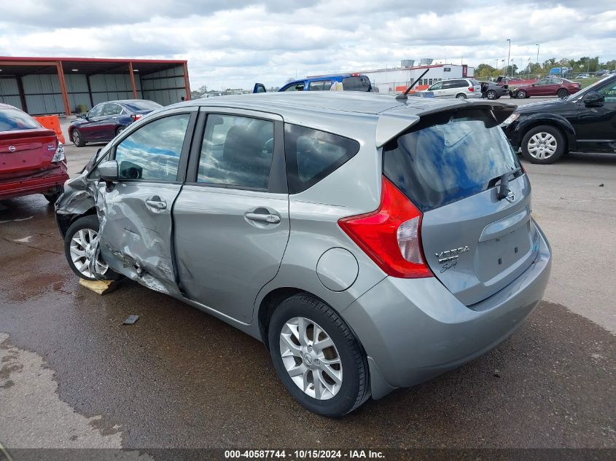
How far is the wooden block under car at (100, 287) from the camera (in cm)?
449.6
